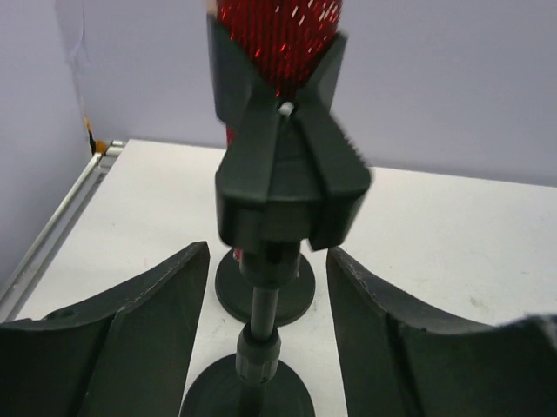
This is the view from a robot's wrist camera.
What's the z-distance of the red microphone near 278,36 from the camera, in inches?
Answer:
Approx. 3.9 inches
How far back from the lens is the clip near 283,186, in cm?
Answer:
Approx. 8.0 centimeters
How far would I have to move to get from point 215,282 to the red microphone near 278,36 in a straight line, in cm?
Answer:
Approx. 30.2 centimeters
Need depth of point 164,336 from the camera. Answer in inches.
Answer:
Approx. 3.8 inches
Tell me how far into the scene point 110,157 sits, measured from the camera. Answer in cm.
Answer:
Approx. 54.2 centimeters
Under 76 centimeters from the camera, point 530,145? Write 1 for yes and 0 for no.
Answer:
1
